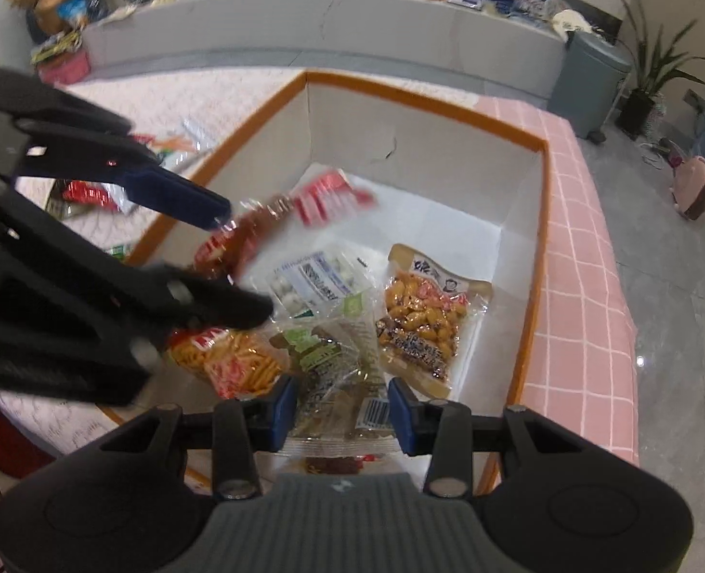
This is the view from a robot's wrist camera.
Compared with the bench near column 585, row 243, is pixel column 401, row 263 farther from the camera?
no
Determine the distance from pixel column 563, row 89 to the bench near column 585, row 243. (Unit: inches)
45.4 inches
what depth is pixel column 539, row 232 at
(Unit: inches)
7.9 inches
